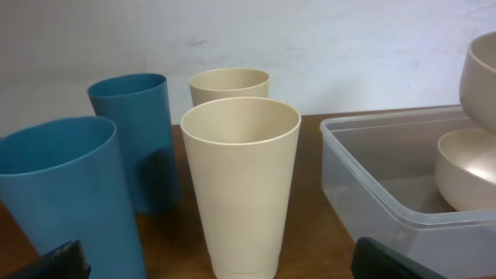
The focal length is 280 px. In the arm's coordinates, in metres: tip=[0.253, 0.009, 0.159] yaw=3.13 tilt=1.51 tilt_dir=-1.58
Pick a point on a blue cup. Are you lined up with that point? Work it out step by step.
Blue cup: pixel (129, 97)
Spot straight below the gripper: below the image
Error right in the image ≈ -0.094 m
Error up in the image ≈ 0.208 m
Image right, in the arm's axes = (cos(yaw), sin(yaw)) = (cos(3.13), sin(3.13)) = (-1.000, 0.012)
Image up, in the arm's axes = (-sin(yaw), cos(yaw)) = (-0.012, -1.000)
Move = error right × image right + error up × image up = -0.094 × (-1.000, 0.012) + 0.208 × (-0.012, -1.000) = (0.092, -0.209) m
Target = tip + move = (0.253, 0.009) + (0.092, -0.209) = (0.345, -0.200) m
Distance to move = √(0.092² + (-0.209)²) = 0.228 m
Lined up (within 0.02 m)? 0.228 ≥ 0.02, so no
